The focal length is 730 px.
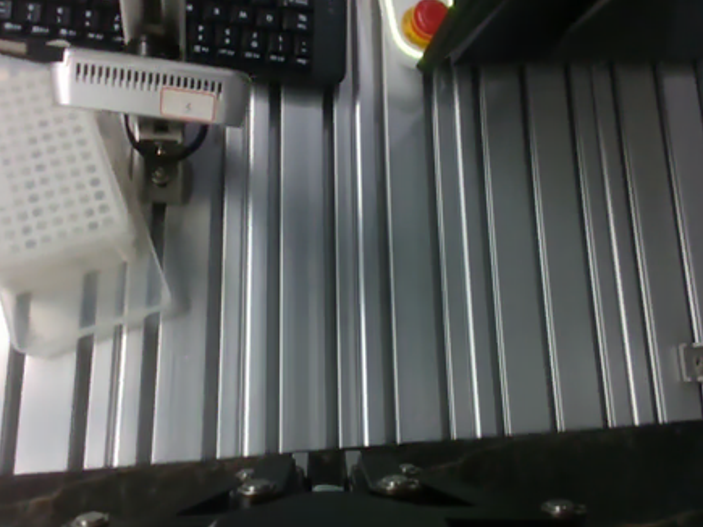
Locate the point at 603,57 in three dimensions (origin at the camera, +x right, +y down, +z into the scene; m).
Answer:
(0.205, -0.168, 0.602)

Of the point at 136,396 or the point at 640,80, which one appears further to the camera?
the point at 640,80

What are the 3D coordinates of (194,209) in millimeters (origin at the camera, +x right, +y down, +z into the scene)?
(-108, -37, 502)

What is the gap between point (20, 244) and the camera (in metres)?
0.410

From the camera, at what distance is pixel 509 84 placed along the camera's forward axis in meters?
0.582

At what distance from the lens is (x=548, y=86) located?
1.933 feet

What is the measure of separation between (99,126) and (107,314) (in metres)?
0.119

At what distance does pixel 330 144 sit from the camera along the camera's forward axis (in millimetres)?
537

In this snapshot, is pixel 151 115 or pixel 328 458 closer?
pixel 151 115

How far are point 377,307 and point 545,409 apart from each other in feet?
0.452

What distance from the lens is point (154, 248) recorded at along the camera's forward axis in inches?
19.24

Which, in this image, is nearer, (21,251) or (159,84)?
(159,84)

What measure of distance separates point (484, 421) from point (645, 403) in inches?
4.92

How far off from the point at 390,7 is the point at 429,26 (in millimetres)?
34

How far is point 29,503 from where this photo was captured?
430 mm

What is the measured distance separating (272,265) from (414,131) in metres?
0.153

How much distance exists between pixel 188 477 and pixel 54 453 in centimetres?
8.1

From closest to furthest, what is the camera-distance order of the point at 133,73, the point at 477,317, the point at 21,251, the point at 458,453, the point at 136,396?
the point at 133,73, the point at 21,251, the point at 136,396, the point at 458,453, the point at 477,317

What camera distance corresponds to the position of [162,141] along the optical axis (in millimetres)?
473

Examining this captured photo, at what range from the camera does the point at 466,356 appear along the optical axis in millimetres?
514

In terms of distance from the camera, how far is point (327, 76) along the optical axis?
1.744 ft

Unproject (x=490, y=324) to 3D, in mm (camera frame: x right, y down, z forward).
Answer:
(100, 43, 525)

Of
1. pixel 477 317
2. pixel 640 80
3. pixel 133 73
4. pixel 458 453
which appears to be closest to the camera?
pixel 133 73
